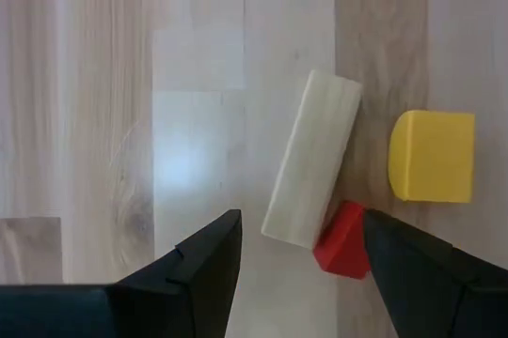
Considering only the image's vertical axis, the way the tan bar lies from the small red block seen at (341, 241) is up.
As seen in the photo, from the yellow block seen at (433, 157) the gripper is off to the left.
In this picture, the yellow block seen at (433, 157) is positioned, with respect to the small red block seen at (341, 241), to the right.
The horizontal direction the yellow block seen at (433, 157) must move in the image to reach the tan bar is left.
